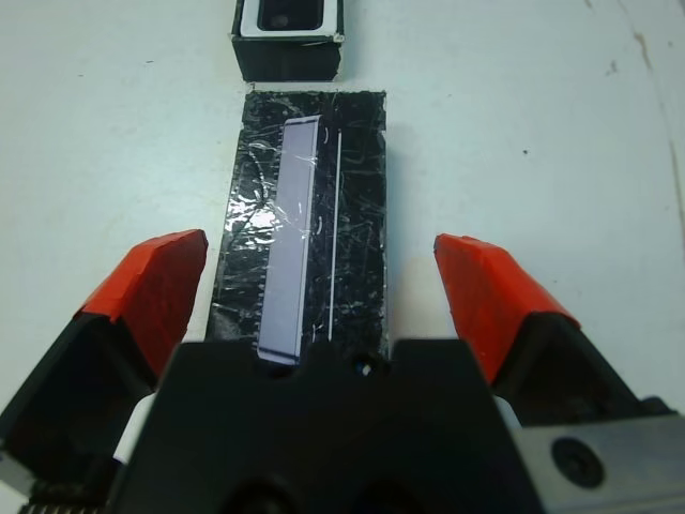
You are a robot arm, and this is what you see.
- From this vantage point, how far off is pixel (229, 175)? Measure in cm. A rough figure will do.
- 14 centimetres
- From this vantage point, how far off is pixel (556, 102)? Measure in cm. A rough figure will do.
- 15 centimetres
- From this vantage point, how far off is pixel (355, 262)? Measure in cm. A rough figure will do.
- 10 centimetres
